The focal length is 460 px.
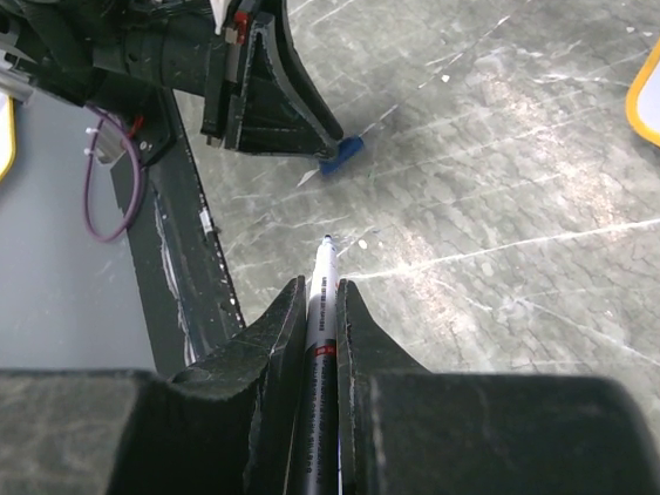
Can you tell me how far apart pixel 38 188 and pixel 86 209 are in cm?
15.8

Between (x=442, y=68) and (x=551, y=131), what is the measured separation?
102 millimetres

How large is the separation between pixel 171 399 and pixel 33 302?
707mm

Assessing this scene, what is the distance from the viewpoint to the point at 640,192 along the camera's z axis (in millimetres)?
262

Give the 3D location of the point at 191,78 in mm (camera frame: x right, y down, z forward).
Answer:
(-92, -113, 304)

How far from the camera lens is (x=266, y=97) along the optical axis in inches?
12.47

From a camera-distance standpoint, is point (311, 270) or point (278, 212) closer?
point (311, 270)

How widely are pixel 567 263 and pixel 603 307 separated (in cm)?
3.2

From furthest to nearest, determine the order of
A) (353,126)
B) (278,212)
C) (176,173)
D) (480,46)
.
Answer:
(176,173)
(278,212)
(353,126)
(480,46)

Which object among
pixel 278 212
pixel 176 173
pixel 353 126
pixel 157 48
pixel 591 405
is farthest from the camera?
pixel 176 173

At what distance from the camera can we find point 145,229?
20.34 inches

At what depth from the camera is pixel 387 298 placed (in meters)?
0.340

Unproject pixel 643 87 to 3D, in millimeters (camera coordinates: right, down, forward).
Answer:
(169, -86, 240)

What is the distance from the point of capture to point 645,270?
25.4 cm

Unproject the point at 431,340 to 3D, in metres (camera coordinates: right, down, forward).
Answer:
(0.070, 0.064, 0.316)

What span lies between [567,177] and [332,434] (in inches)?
10.00

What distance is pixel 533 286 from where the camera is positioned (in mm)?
286

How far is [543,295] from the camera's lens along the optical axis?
0.282 meters

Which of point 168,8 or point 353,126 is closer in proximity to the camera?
point 168,8

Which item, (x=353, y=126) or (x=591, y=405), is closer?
(x=591, y=405)

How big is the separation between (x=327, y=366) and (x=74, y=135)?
680 millimetres

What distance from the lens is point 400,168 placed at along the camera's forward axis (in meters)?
0.355

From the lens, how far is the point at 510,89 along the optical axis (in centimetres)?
31.8
